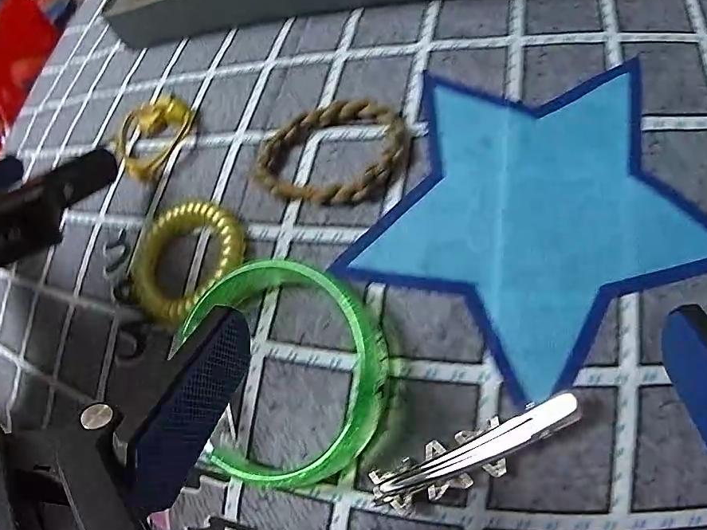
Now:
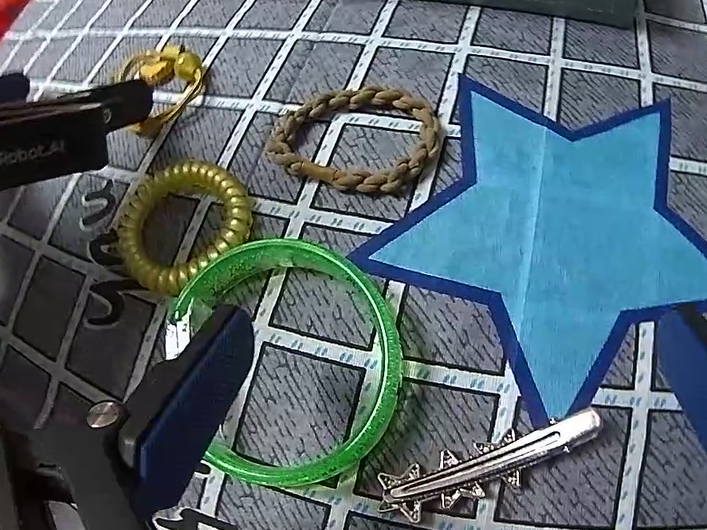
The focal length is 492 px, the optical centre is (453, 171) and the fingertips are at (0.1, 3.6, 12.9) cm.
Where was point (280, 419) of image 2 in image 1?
[285, 425]
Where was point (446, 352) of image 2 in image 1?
[426, 347]
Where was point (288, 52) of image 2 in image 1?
[265, 81]
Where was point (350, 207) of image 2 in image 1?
[329, 219]
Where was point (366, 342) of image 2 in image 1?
[352, 346]
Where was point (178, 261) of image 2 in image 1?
[186, 292]
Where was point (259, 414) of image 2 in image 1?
[266, 422]
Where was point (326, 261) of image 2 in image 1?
[307, 274]
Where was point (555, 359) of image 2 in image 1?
[535, 342]
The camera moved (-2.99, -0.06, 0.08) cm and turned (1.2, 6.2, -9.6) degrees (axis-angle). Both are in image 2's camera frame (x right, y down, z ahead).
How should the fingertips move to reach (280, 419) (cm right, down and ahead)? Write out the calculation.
In image 1: (285, 425)
Lens distortion: too large to triangulate
Depth ≈ 12.5 cm
Right of the camera ≈ -5.1 cm
Down from the camera ≈ 7.3 cm
From the fingertips = (right, down, depth) − fingertips = (-5.1, 7.3, 12.5) − (0.1, 3.6, 12.9) = (-5.2, 3.7, -0.4) cm
Is that point where the fingertips would close? no
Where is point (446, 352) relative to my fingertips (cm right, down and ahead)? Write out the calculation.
In image 1: (426, 347)
Lens distortion: small
Without the rotation = (426, 347) rotated by (-1.2, -6.2, 9.6) degrees = (341, 350)
Shift in x = 341 − 446 = -105 px
Pixels from centre = 341 − 453 = -112 px
Depth = (focal length × move right − pixels from centre × move ahead) / shift = (492 × (-2.99) − (-112) × 0.08) / (-105) = (-1471.08 − (-8.96)) / (-105) = -1462.12 / (-105) = 13.9 cm
Right of the camera ≈ -0.2 cm
Down from the camera ≈ 5.4 cm
From the fingertips = (right, down, depth) − fingertips = (-0.2, 5.4, 13.9) − (0.1, 3.6, 12.9) = (-0.3, 1.8, 1.0) cm
Is that point where the fingertips would close? no
